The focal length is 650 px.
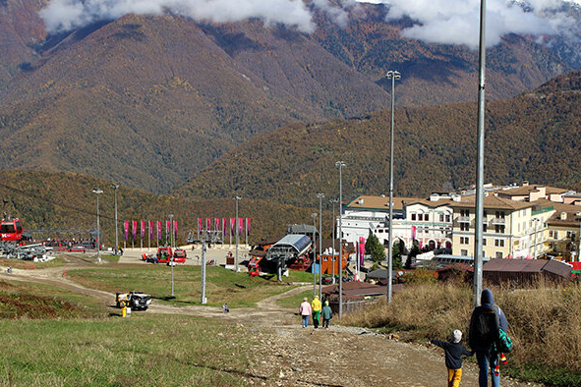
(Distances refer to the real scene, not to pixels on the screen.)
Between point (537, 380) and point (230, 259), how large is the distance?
2502 inches

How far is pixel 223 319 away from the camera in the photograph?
2819cm

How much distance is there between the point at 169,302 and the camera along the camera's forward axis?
4152 cm

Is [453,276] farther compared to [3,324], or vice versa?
[453,276]

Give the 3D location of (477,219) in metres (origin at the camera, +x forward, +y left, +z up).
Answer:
(12.39, -3.58, -0.50)

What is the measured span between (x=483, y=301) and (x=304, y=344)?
6.59 m

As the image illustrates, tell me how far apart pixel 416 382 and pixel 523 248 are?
69353 mm

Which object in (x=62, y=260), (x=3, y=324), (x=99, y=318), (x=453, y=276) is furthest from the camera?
(x=62, y=260)

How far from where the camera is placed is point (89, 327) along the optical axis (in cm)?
1909

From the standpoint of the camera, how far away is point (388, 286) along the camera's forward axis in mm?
25385

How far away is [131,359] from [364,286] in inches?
1229

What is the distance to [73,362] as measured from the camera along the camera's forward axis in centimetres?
1127

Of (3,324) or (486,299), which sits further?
(3,324)

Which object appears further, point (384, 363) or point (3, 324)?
point (3, 324)

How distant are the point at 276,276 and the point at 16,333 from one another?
164ft

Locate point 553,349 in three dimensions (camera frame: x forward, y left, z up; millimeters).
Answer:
(11603, -4742, -2807)

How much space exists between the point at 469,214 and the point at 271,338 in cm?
6562

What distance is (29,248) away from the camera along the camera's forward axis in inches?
2918

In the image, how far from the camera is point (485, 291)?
10.3m

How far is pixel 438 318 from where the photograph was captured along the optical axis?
1597cm

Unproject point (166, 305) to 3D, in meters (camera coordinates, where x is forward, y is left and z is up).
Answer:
(38.21, 7.15, -6.52)

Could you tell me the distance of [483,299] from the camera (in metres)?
10.2

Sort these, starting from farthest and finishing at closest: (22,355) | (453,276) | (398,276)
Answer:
1. (398,276)
2. (453,276)
3. (22,355)
